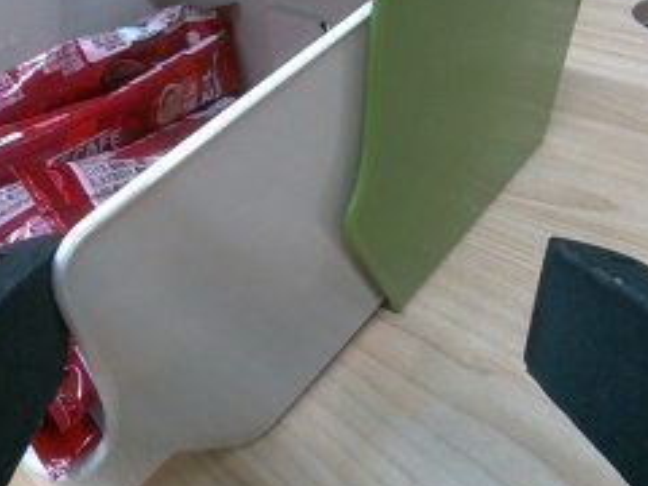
Quick one: the surface at [419, 311] nearer the lens than the surface at [598, 71]? (Y/N)
Answer: Y
hey which is further back, the surface at [406, 430] or the surface at [22, 276]
Answer: surface at [406, 430]
The surface at [419, 311] to the surface at [22, 276], how far (cm)?
Answer: 16
Guess how far the surface at [211, 282] is from the lens. Measure in cm.
Answer: 11
Of the two, the surface at [217, 195] and the surface at [376, 98], which one is farther back?
Answer: surface at [376, 98]
